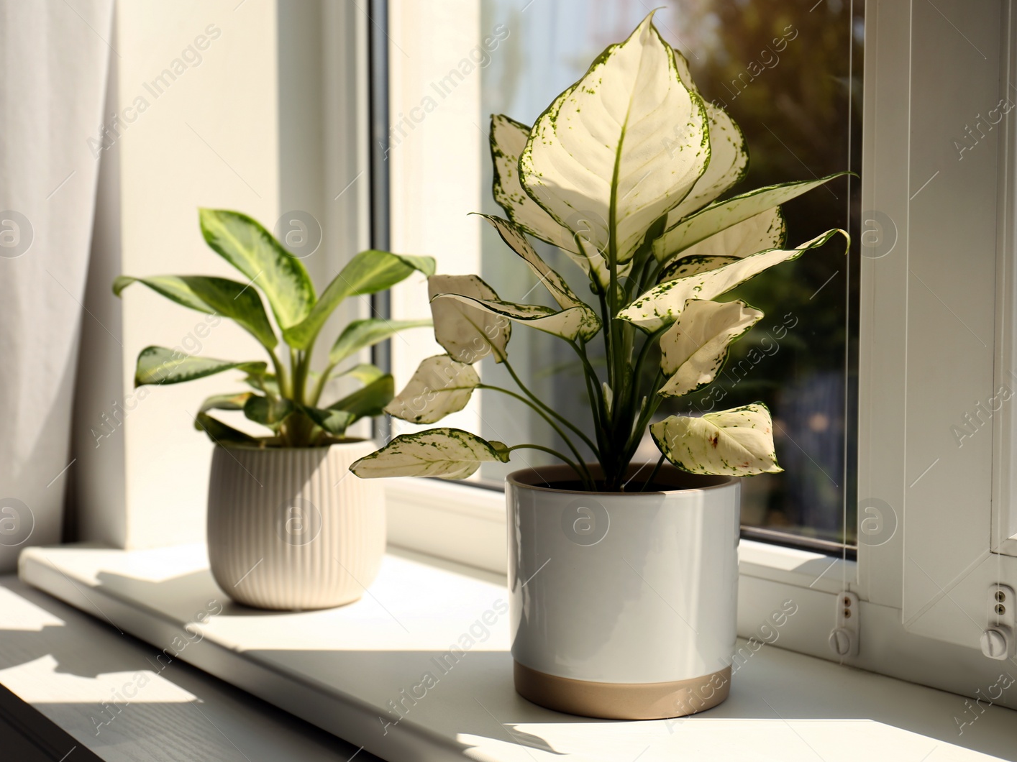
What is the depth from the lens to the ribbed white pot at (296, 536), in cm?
81.8
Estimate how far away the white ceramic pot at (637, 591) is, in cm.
54.9
